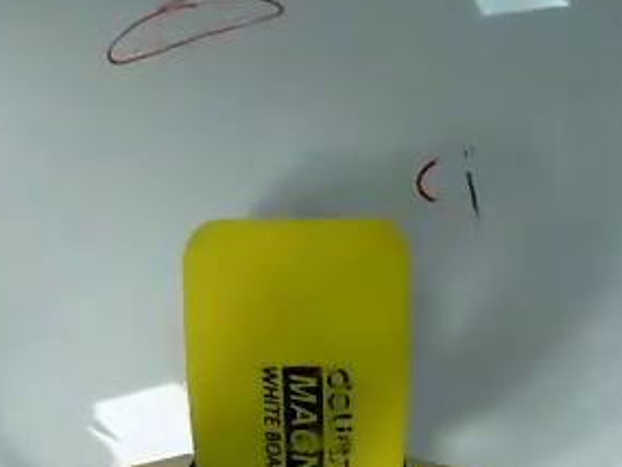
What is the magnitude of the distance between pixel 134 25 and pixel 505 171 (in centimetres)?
13.9

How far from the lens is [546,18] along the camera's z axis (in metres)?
0.140

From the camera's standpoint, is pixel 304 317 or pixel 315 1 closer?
pixel 304 317

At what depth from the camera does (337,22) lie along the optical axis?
14.4cm

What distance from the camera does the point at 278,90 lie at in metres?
0.143

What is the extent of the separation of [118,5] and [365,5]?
0.092 metres

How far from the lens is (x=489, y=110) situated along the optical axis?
13.9 centimetres

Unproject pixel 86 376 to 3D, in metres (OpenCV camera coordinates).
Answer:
(-0.078, 0.049, 0.141)

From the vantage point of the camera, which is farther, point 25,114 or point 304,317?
point 25,114

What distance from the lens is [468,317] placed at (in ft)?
0.445

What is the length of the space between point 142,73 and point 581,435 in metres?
0.200

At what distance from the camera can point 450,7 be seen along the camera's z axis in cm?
14.2

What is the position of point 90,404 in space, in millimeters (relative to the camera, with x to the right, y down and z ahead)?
(-77, 59, 140)

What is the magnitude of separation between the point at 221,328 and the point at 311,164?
65 mm

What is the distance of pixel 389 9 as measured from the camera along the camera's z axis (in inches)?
5.65

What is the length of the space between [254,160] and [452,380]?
0.093 metres

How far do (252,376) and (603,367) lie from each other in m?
0.122

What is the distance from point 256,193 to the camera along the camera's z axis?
0.465ft

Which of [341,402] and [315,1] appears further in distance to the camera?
[315,1]

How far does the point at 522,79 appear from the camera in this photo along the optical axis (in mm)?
140

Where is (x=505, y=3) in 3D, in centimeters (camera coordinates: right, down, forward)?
(7.0, -8.4, 14.2)
